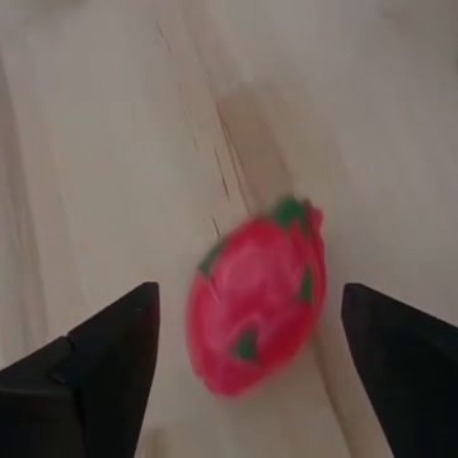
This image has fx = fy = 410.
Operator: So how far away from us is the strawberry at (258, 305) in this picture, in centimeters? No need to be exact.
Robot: Close to 13cm.
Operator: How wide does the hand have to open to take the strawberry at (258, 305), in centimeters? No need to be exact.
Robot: About 6cm, judging by the image.
